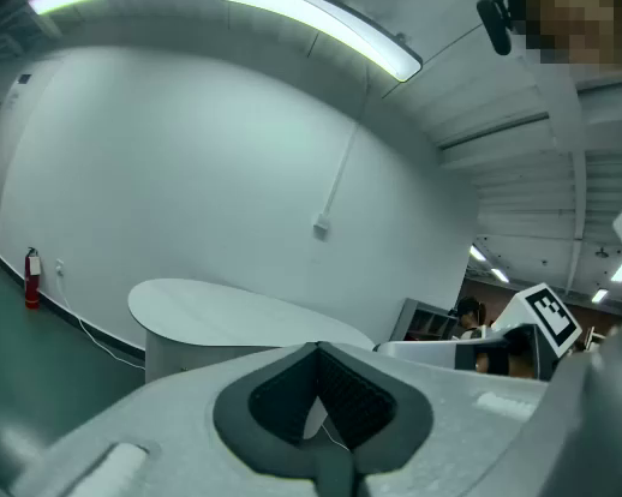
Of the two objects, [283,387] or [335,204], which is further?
[335,204]

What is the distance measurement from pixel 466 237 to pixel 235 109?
97.55 inches

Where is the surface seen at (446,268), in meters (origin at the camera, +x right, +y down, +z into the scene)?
(1.362, 0.193, 1.550)

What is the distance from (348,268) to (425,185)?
1.077 m

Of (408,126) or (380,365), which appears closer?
(380,365)

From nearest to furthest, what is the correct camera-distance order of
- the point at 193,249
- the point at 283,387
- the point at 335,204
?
1. the point at 283,387
2. the point at 193,249
3. the point at 335,204

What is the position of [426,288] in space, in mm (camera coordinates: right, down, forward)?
(1078, 372, 1476)

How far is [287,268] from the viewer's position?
44.62 inches

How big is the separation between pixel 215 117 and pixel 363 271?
4.840ft

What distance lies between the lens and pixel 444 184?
1.513 metres

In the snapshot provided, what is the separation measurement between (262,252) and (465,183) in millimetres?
2273

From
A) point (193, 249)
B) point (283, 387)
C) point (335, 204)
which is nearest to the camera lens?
point (283, 387)

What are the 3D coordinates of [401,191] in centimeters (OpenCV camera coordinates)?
(74.0, -47.7, 135.7)

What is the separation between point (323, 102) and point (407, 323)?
185.1 cm

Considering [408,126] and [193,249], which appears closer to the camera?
[193,249]

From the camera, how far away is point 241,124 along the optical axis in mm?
1024

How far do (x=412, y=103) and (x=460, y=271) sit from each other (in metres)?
1.789

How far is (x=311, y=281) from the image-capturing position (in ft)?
3.866

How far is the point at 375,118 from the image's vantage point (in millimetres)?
1262

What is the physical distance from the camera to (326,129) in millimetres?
1166

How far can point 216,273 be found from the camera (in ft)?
3.336

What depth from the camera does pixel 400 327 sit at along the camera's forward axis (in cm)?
133.2

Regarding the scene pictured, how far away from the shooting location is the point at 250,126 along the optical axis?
1039 millimetres
